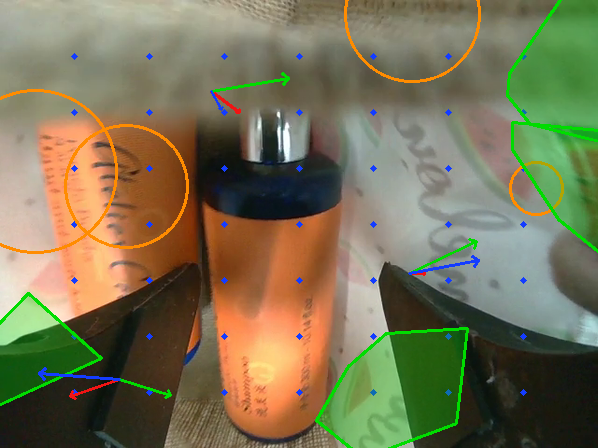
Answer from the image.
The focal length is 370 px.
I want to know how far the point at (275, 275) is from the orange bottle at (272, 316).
They're about 0.7 inches apart.

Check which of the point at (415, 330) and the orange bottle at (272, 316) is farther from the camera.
The orange bottle at (272, 316), it's more distant.

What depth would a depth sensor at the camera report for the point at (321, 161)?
I'd estimate 5.5 inches.

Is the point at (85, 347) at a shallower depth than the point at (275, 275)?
yep

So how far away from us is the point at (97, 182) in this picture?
4.8 inches.

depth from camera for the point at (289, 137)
Roughly 5.1 inches from the viewpoint.

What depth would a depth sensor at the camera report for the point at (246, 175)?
5.1 inches or so.

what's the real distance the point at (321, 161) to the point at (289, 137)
About 0.7 inches.

